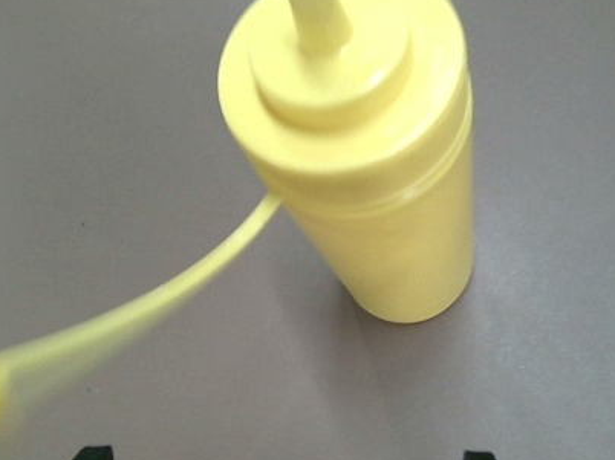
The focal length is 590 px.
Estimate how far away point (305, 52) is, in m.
0.131
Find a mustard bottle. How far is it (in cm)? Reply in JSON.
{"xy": [344, 83], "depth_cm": 12.8}
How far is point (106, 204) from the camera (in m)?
0.343
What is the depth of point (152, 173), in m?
0.343
